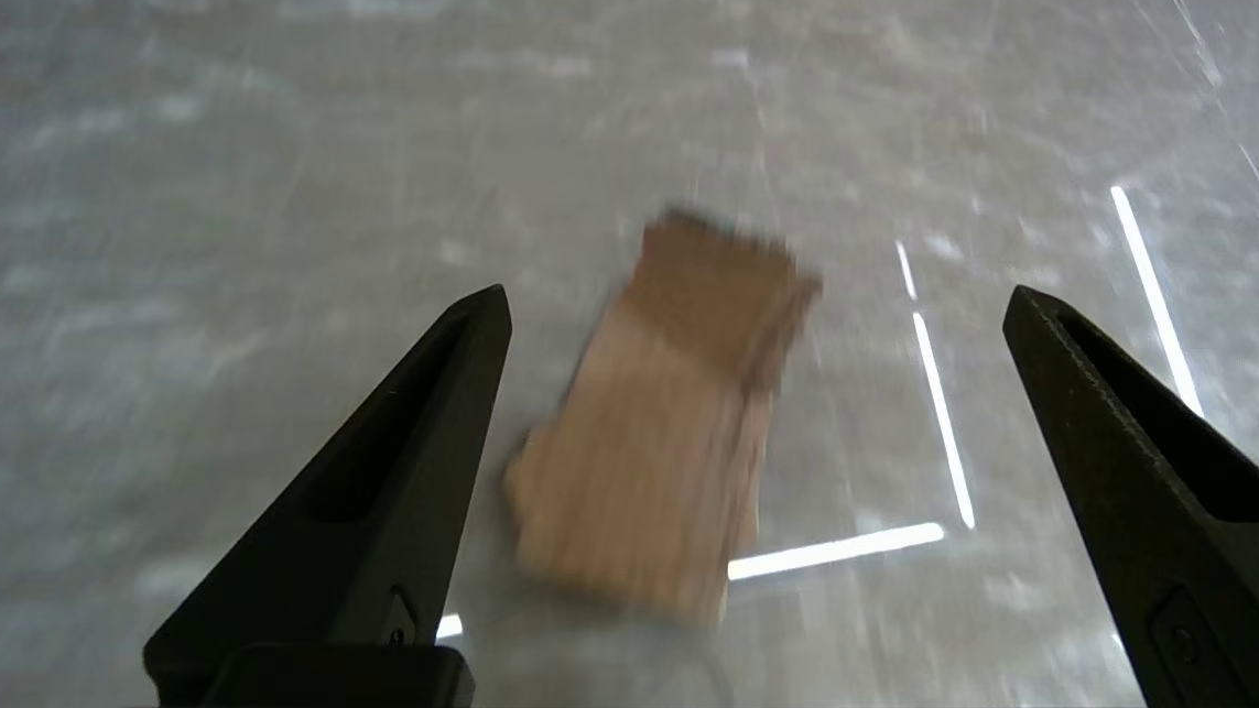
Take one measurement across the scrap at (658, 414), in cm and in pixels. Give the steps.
Real size ≈ 12.3 cm
Opposite edges: (598, 596), (721, 227)
Apparent size = √((721 - 598)² + (596 - 227)²) = 389 px
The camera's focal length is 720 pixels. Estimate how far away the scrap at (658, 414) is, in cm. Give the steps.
Distance = focal length · real size / apparent size = 720 · 12.3 / 389 = 22.8 cm
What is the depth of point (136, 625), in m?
0.171
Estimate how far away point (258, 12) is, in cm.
22.6
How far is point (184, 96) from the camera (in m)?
0.212
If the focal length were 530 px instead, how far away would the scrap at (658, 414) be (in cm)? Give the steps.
Distance = focal length · real size / apparent size = 530 · 12.3 / 389 = 16.8 cm
